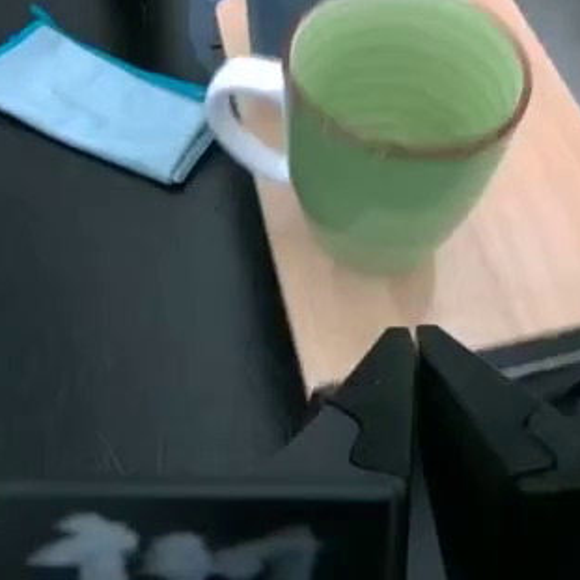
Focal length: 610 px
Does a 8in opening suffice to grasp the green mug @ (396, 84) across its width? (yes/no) yes
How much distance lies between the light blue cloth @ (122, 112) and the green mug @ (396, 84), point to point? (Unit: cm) Roughly 32.6cm in a straight line.
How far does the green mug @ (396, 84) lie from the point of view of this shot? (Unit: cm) The camera is 24.8cm from the green mug @ (396, 84).
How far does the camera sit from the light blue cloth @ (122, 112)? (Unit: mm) 496mm, roughly.
